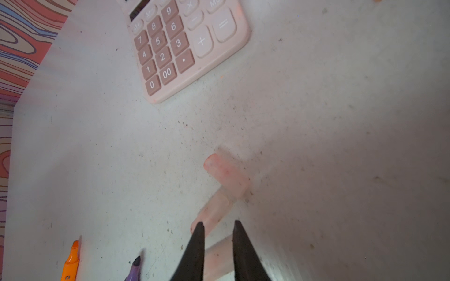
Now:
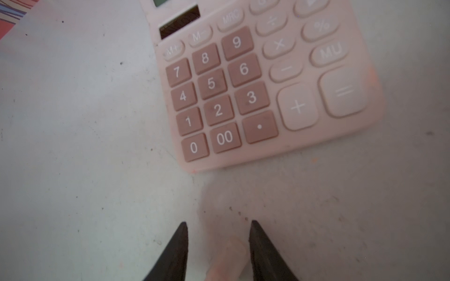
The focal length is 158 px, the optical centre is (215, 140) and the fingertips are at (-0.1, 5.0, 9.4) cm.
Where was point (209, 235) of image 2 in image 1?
[168, 141]
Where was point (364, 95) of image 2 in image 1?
[233, 23]
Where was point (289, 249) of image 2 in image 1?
[208, 135]
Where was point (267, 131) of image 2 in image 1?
[188, 61]
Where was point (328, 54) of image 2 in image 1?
[214, 3]
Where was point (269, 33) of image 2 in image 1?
[185, 0]
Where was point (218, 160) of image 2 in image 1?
[166, 89]
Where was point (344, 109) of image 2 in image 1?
[224, 35]
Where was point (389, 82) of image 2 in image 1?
[253, 14]
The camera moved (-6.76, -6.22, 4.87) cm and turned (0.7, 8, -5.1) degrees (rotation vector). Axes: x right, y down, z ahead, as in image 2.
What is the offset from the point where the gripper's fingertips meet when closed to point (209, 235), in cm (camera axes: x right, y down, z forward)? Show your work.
Same point in image 1: (168, 141)
Lens distortion: small
With the camera's turn undone = (168, 141) rotated by (-0.7, -8, 5.1) degrees = (143, 138)
Disparity in y = 138 - 235 = -97 px
Pixels from centre = 138 - 140 = -2 px
Depth = (focal length * move down - pixels from centre * move ahead) / disparity = (158 * (-6.22) - (-2) * 4.87) / (-97) = (-982.76 - (-9.74)) / (-97) = -973.02 / (-97) = 10.0 cm
Right of the camera ≈ -0.4 cm
Down from the camera ≈ 5.7 cm
Offset = (right, down, depth) - fingertips = (-0.4, 5.7, 10.0) - (-0.1, 5.0, 9.4) = (-0.3, 0.7, 0.6) cm
Is that point where the fingertips would close? yes
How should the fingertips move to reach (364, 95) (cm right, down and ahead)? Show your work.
Same point in image 1: (233, 23)
Lens distortion: small
With the camera's turn undone = (233, 23) rotated by (-0.7, -8, 5.1) degrees = (221, 28)
Disparity in x = 221 - 364 = -143 px
Pixels from centre = 221 - 215 = 6 px
Depth = (focal length * move right - pixels from centre * move ahead) / disparity = (158 * (-6.76) - 6 * 4.87) / (-143) = (-1068.08 - 29.22) / (-143) = -1097.3 / (-143) = 7.7 cm
Right of the camera = (x - centre x) * depth / focal length = (364 - 215) * 7.7 / 158 = 7.3 cm
Down from the camera = (y - centre y) * depth / focal length = (95 - 140) * 7.7 / 158 = -2.2 cm
Offset = (right, down, depth) - fingertips = (7.3, -2.2, 7.7) - (-0.1, 5.0, 9.4) = (7.4, -7.2, -1.7) cm
Is that point where the fingertips would close? no
